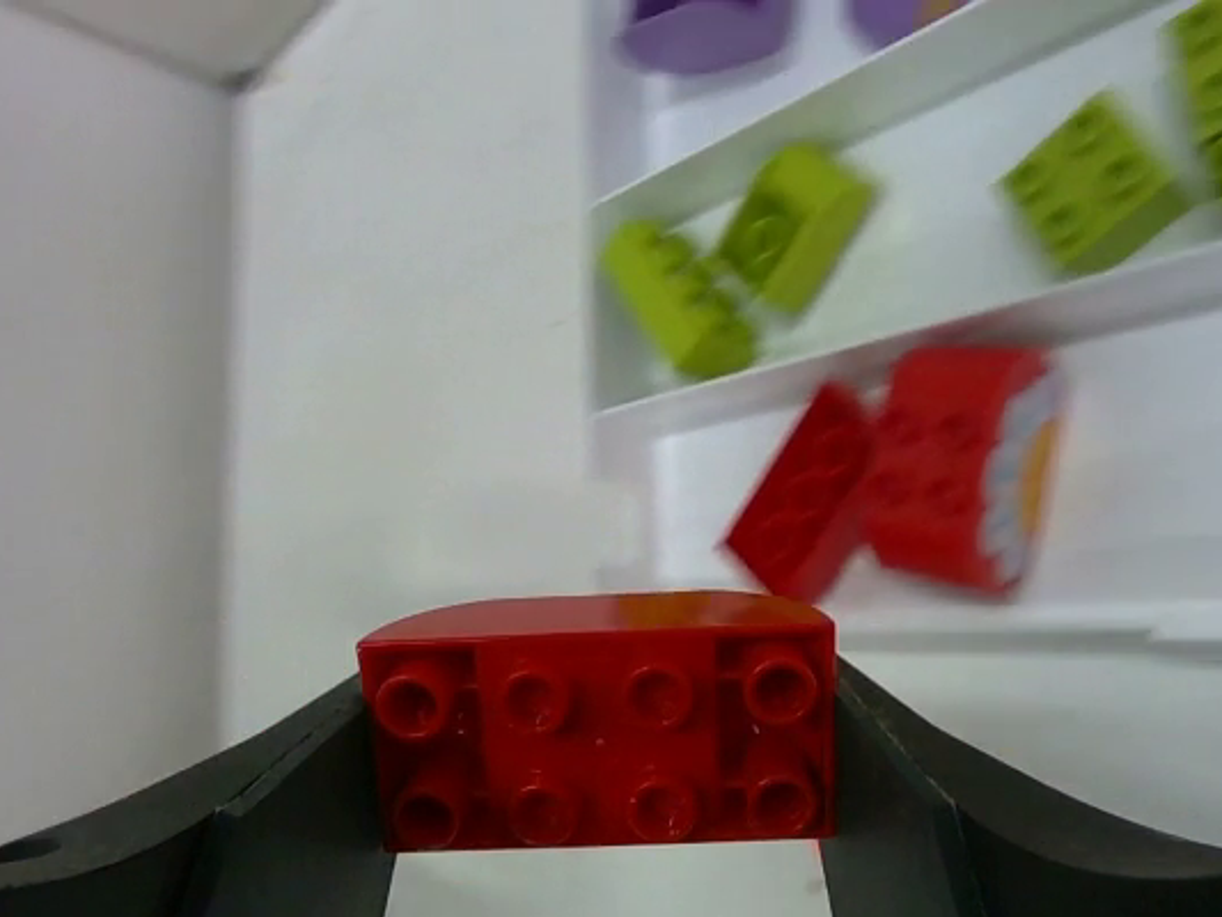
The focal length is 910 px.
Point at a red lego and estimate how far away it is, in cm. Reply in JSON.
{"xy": [654, 716], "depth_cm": 11.8}
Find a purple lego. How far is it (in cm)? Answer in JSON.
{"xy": [670, 35], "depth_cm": 29.6}
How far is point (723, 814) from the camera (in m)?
0.121
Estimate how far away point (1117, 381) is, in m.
0.224
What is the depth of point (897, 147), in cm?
26.8
